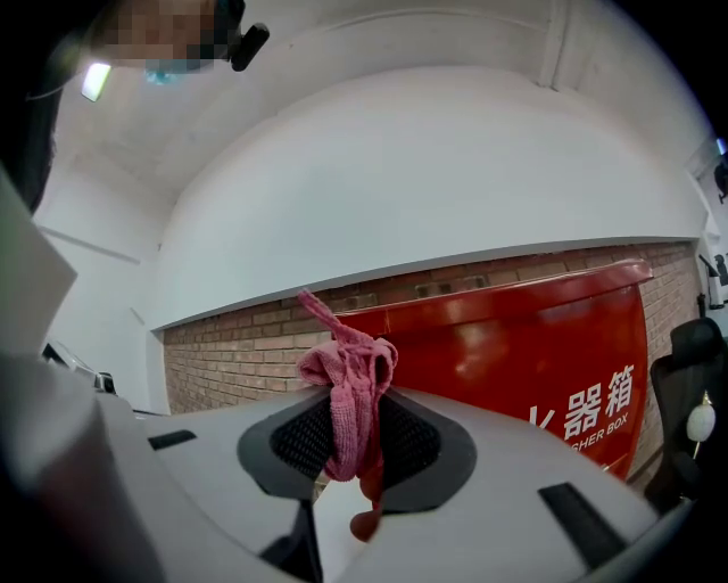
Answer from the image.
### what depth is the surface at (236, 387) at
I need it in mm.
~722 mm

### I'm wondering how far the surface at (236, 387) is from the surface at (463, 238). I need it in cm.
~115.2 cm

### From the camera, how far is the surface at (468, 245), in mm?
~407 mm

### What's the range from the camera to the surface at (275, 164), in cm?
~72.4 cm

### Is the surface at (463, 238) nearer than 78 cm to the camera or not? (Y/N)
Y

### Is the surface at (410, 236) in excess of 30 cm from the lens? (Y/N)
Y

